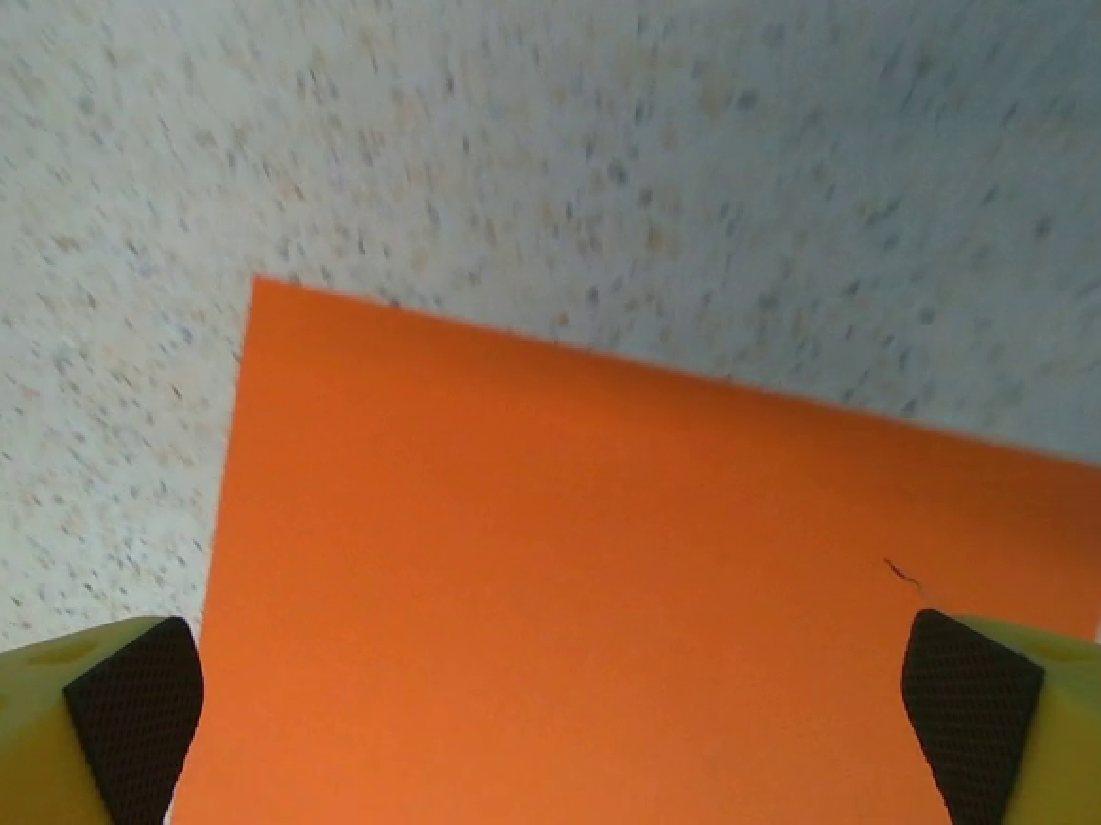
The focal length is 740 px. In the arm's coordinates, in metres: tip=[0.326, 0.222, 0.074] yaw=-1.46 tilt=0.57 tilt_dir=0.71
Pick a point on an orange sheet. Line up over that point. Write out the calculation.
Orange sheet: pixel (532, 583)
Where the gripper would land: (656, 545)
Gap right in the image ≈ -0.027 m
Gap up in the image ≈ -0.010 m
Image right, in the arm's axes = (cos(yaw), sin(yaw)) = (cos(-1.46), sin(-1.46)) = (0.111, -0.994)
Image up, in the arm's axes = (-sin(yaw), cos(yaw)) = (0.994, 0.111)
Move = gap right * image right + gap up * image up = -0.027 * (0.111, -0.994) + (-0.010) * (0.994, 0.111) = (-0.013, 0.026) m
New position = tip + move = (0.326, 0.222) + (-0.013, 0.026) = (0.313, 0.248) m
Length of the move = sqrt((-0.013)^2 + 0.026^2) = 0.029 m
Lined up already (within 0.02 m)? 0.029 >= 0.02, so no
